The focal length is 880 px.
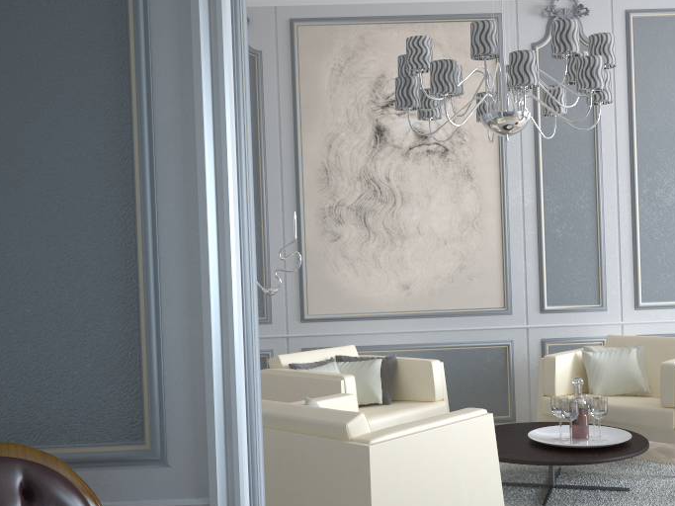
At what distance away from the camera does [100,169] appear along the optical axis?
170cm

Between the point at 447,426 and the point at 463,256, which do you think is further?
the point at 463,256

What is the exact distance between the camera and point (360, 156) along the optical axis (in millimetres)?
5341

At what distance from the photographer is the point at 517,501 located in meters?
3.86

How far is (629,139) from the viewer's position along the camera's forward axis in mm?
5336

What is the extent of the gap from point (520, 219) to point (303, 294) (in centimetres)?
140

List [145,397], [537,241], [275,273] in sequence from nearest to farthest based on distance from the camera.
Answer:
[145,397] → [275,273] → [537,241]

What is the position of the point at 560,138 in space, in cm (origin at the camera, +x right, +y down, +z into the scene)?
(137, -70, 534)

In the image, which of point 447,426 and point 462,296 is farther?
point 462,296

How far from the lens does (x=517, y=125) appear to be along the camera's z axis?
3897mm

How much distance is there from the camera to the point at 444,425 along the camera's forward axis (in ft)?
9.75

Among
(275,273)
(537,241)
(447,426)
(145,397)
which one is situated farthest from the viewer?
(537,241)

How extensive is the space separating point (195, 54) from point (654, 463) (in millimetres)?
3623

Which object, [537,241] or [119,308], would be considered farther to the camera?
[537,241]

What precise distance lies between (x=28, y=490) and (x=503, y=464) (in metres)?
3.39

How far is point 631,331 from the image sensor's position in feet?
17.5

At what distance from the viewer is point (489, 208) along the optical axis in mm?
5338

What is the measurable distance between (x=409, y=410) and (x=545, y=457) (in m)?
0.93

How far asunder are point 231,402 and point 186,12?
76 cm

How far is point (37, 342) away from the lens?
1.70 meters

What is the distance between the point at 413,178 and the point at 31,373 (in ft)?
12.6

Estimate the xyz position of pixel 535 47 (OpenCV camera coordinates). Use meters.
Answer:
(1.21, -1.25, 5.33)

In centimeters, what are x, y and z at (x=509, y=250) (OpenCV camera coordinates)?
(105, -2, 533)
